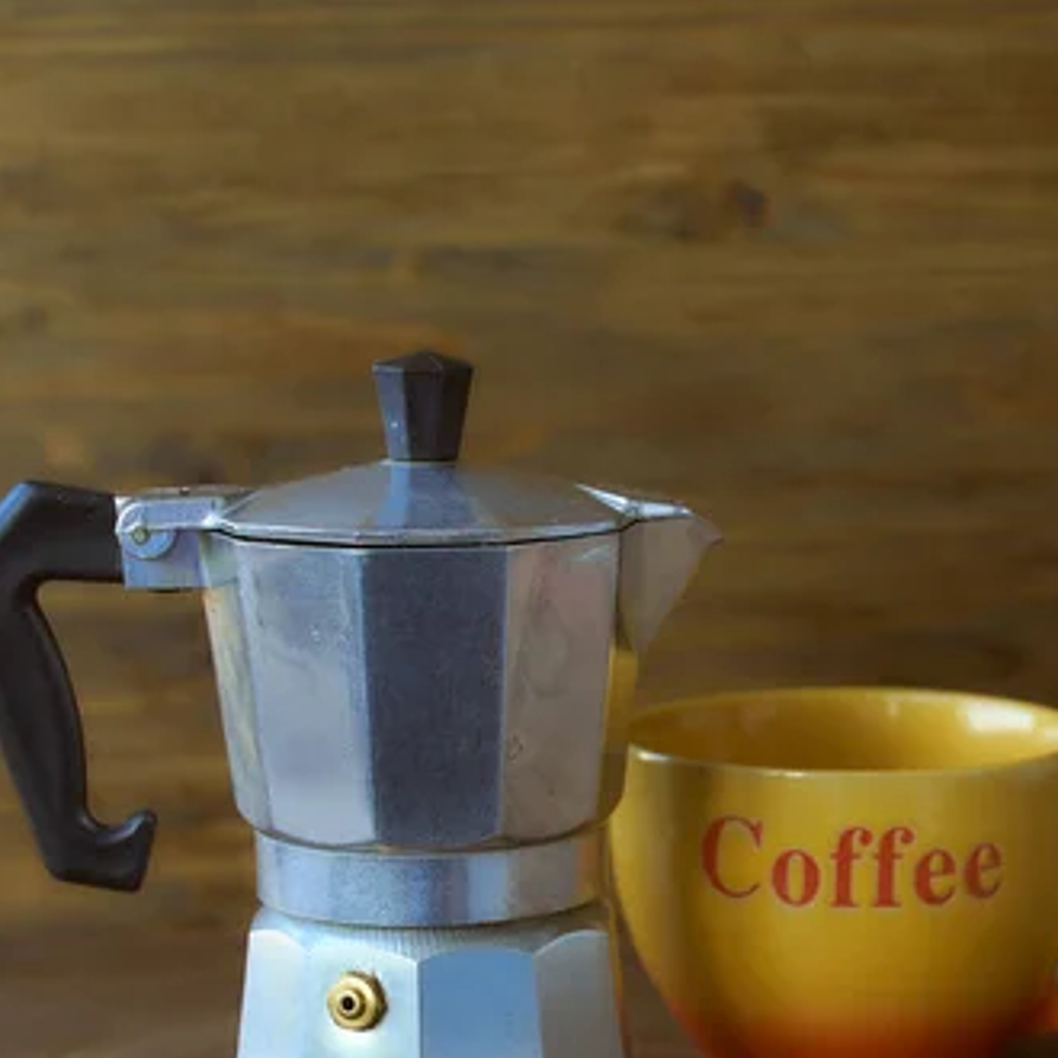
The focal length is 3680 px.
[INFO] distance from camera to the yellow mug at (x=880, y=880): 73.1 cm
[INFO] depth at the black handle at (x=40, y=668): 69.8 cm
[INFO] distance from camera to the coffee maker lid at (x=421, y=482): 68.3 cm
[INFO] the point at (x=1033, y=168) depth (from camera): 90.8 cm
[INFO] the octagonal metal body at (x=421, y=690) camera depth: 67.3 cm
